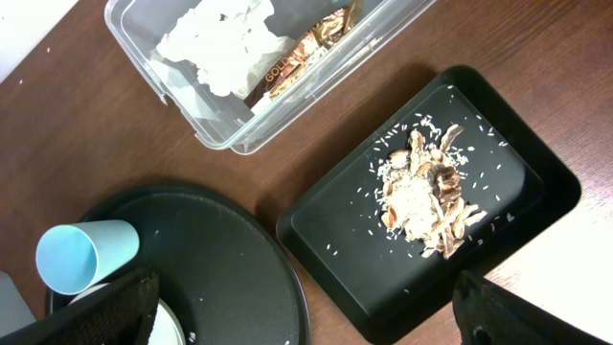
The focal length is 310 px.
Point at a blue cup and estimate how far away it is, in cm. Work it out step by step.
Position in the image: (83, 249)
Edges: (84, 222), (91, 284)
Span in the image = sqrt((91 - 84)^2 + (284 - 222)^2) = 62 px
Physical span: about 6.9 cm
Depth = focal length * physical span / span in the image = 310 * 6.9 / 62 = 34.5 cm
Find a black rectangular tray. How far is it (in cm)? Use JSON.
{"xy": [388, 287], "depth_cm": 36.8}
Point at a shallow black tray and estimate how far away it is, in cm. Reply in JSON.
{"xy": [231, 290], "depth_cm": 39.7}
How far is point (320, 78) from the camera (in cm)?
35.4
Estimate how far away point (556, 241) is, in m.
0.341
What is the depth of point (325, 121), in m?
0.375
